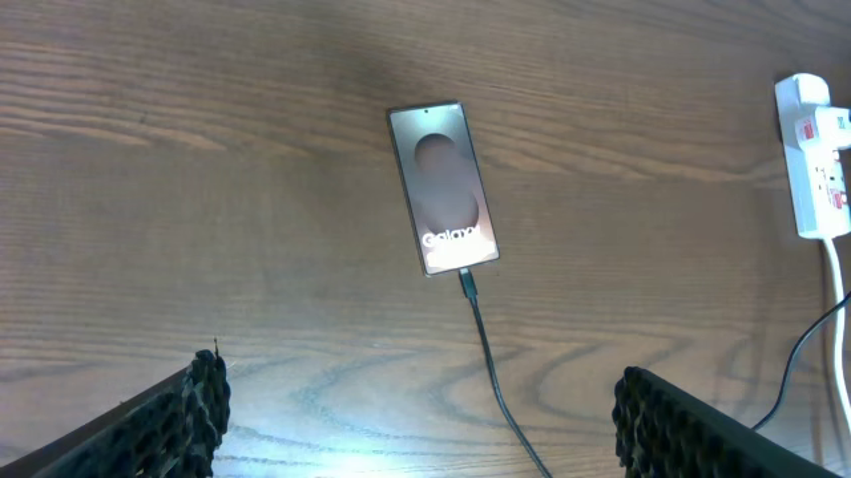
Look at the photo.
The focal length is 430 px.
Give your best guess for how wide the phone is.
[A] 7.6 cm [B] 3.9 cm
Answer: A
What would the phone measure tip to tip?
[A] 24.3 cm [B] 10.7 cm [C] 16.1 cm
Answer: C
